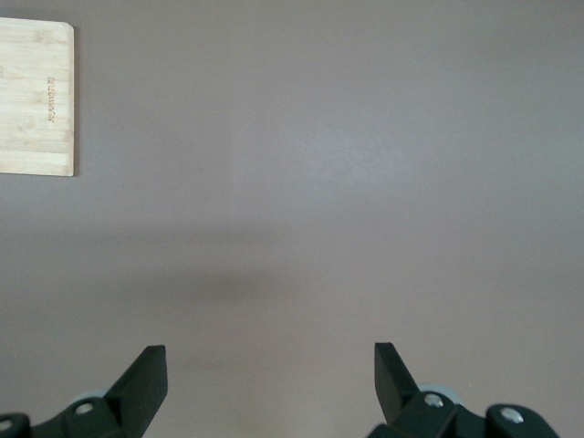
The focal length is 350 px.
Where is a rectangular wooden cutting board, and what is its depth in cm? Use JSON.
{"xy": [37, 63], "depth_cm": 55.5}
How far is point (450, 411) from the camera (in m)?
0.099
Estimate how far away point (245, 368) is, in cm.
62.5
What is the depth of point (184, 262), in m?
0.604
